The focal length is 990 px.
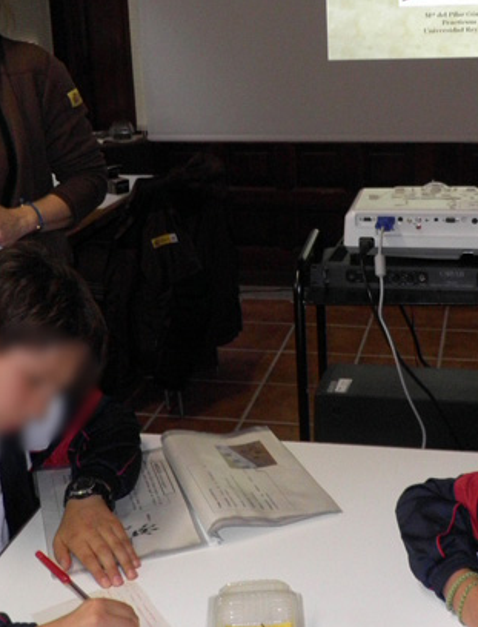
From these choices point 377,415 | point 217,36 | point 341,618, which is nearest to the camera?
point 341,618

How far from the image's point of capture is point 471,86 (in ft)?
10.9

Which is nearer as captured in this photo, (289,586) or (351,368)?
(289,586)

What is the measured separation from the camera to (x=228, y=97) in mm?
3482

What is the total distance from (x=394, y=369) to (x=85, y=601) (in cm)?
156

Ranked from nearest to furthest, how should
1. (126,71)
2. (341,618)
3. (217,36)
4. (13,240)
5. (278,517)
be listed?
(341,618) → (278,517) → (13,240) → (217,36) → (126,71)

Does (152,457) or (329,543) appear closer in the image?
(329,543)

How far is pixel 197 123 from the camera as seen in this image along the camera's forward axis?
354 centimetres

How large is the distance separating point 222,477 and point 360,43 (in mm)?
2283

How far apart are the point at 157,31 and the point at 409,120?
92cm

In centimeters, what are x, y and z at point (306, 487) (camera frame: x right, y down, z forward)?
(10, 25, 139)

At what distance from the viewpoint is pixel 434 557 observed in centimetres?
116

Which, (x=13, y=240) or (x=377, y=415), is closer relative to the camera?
(x=13, y=240)

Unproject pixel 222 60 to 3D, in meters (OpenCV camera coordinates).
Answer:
(-0.06, -0.87, 3.44)

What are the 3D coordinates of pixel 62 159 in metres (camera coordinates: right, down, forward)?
(-0.36, -0.32, 2.05)

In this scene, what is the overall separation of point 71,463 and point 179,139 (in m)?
2.26

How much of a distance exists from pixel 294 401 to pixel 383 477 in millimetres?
1945

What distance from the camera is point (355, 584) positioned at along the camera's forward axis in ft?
3.85

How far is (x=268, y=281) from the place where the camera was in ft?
15.3

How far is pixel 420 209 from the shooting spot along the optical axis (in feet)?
7.77

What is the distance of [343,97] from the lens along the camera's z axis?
3.43 metres

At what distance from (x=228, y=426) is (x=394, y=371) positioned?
0.84 meters

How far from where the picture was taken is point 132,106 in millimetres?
4986
